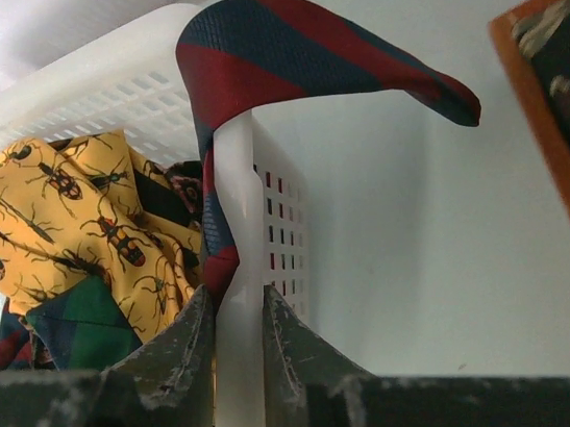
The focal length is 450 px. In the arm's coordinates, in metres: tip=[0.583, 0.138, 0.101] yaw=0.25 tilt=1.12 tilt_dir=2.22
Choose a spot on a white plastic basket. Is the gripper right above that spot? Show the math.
White plastic basket: pixel (110, 86)
Where the gripper would land: (353, 289)
Gap right in the image ≈ -0.064 m
Gap up in the image ≈ 0.088 m
Image right, in the arm's axes = (cos(yaw), sin(yaw)) = (cos(0.25), sin(0.25)) = (0.969, 0.247)
Image up, in the arm's axes = (-sin(yaw), cos(yaw)) = (-0.247, 0.969)
Move = gap right * image right + gap up * image up = -0.064 * (0.969, 0.247) + 0.088 * (-0.247, 0.969) = (-0.084, 0.069) m
New position = tip + move = (0.583, 0.138) + (-0.084, 0.069) = (0.499, 0.207) m
Length of the move = sqrt((-0.084)^2 + 0.069^2) = 0.109 m
Lined up (within 0.02 m)? 0.109 >= 0.02, so no
